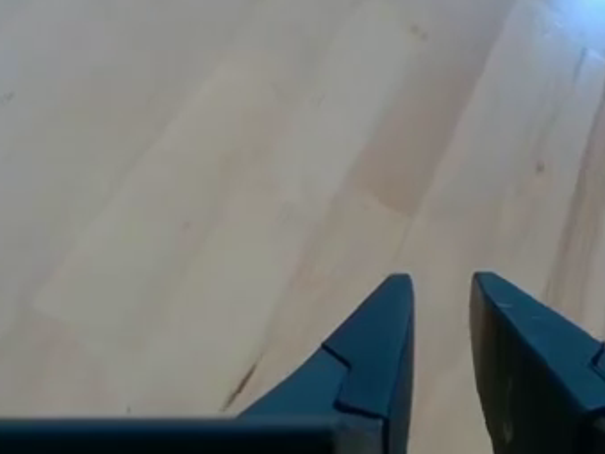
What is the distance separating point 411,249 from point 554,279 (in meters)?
0.100

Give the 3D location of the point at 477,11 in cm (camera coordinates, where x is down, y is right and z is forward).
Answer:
(-15.6, 12.7, 39.9)

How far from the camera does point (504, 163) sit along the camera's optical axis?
1.196 feet

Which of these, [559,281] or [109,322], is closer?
[109,322]

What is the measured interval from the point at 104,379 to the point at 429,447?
6.34 inches

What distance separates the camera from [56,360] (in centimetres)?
26.6

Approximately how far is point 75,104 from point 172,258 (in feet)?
0.300

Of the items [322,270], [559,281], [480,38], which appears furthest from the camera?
[480,38]

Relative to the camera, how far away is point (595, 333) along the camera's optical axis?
1.131 feet

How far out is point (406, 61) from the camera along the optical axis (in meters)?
0.368

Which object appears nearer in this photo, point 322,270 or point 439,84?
point 322,270

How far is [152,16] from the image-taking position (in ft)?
1.077

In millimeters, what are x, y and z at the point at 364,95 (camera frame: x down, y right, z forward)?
(-81, 39, 351)

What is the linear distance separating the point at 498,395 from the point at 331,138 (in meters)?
0.269

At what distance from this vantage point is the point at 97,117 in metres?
0.303

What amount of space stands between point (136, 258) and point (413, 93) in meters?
0.193

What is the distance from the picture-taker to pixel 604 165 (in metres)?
0.390

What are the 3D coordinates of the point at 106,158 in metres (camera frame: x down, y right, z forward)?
(-0.034, -0.095, 0.298)

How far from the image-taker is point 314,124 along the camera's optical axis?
0.336 m

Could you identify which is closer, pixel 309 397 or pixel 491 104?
pixel 309 397

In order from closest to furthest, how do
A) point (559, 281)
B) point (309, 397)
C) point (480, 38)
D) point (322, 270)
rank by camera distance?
point (309, 397)
point (322, 270)
point (559, 281)
point (480, 38)

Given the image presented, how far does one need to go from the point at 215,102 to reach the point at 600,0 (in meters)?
0.340

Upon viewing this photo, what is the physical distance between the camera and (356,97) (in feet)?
1.145
